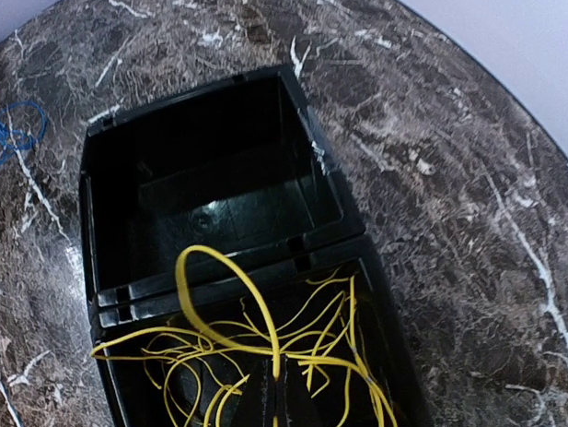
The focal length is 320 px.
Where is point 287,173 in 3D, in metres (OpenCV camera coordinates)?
(0.003, -0.031, 0.244)

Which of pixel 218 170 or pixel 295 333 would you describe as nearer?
pixel 295 333

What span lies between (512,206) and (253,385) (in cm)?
26.8

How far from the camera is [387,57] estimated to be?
0.293 meters

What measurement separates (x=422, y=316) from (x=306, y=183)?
12.6 cm

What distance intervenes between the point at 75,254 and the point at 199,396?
15.6cm

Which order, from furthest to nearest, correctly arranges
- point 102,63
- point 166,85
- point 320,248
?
point 102,63 > point 166,85 > point 320,248

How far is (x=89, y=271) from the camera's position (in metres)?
0.183

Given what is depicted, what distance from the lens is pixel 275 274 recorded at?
0.140 metres

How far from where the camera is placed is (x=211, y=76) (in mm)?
288

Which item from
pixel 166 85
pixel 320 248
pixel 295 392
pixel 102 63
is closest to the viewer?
pixel 295 392

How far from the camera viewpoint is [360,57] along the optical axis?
0.960ft

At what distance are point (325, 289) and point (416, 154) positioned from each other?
13.9 centimetres

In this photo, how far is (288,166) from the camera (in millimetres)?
246

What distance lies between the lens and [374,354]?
5.76 inches

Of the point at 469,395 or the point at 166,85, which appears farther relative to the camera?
the point at 166,85

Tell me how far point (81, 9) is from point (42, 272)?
0.440 meters

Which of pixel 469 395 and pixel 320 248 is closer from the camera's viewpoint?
pixel 320 248

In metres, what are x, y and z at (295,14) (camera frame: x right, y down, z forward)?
(0.016, -0.235, 0.323)

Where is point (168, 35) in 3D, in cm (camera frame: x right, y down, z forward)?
(-13.7, -21.3, 31.9)

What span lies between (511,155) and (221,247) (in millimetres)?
280

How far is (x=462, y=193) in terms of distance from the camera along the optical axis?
0.237 metres

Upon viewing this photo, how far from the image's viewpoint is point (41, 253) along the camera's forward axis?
227 millimetres
